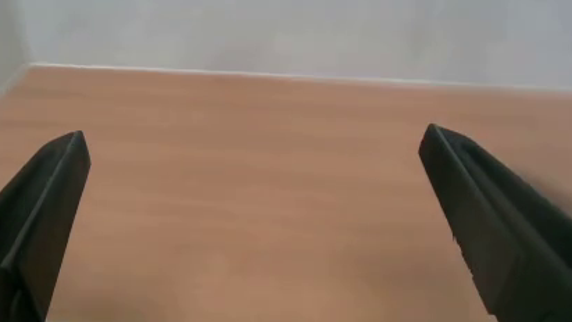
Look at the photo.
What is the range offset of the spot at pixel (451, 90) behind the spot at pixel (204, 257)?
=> 434 millimeters.
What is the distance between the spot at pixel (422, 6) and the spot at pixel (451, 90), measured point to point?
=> 189 millimeters.
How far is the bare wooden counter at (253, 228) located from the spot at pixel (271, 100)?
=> 342 millimeters.
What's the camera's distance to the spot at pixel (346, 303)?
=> 494 millimeters.
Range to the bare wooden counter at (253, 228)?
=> 569 millimeters.
